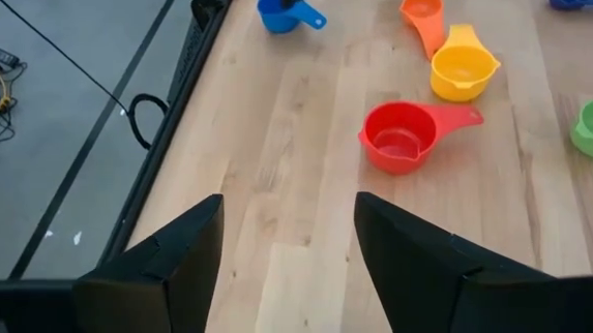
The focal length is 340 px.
Sweeping a sheet leftward across the whole view, which ends up covered first: the green cup seen at (577, 137) or the red cup seen at (408, 125)?
Answer: the green cup
If your gaze crosses the photo side to side and lands on the red cup seen at (408, 125) earlier than the green cup seen at (577, 137), which edge is it heading toward, left or right?
Answer: right
